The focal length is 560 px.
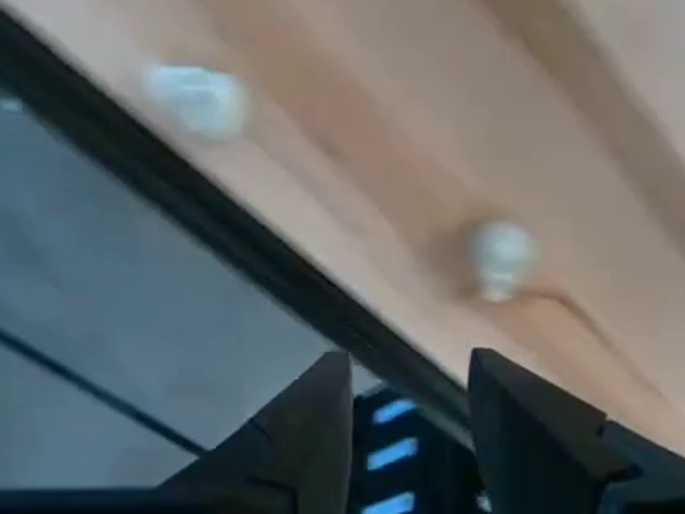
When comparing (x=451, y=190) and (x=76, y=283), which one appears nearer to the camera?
(x=451, y=190)

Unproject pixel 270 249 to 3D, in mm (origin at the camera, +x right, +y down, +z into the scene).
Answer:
(-22, -2, 171)

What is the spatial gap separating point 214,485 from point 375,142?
0.104 metres

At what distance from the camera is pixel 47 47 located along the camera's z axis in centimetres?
14.2

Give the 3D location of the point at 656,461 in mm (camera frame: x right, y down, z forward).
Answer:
(36, 23, 61)

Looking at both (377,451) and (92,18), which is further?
(377,451)

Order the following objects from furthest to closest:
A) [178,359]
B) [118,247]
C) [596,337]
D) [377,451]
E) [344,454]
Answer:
1. [178,359]
2. [118,247]
3. [377,451]
4. [596,337]
5. [344,454]

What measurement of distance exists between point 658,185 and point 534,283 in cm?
4.3

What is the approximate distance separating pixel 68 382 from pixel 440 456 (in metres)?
1.543

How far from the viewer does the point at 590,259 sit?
0.156 meters

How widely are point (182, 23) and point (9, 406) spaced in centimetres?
198.9

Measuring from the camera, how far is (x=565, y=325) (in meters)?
0.172

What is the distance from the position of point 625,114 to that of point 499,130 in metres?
0.029

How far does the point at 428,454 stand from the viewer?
0.377m

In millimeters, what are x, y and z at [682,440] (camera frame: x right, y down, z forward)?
(126, 68, 198)

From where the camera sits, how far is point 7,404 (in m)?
1.760

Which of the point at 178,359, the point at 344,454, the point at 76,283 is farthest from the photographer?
the point at 178,359

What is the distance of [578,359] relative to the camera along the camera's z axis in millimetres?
180

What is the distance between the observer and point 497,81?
0.425 ft

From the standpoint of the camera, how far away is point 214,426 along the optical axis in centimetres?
164.8

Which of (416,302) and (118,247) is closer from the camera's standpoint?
(416,302)

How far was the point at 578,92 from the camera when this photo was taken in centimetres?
12.8

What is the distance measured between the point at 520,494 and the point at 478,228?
8.9cm
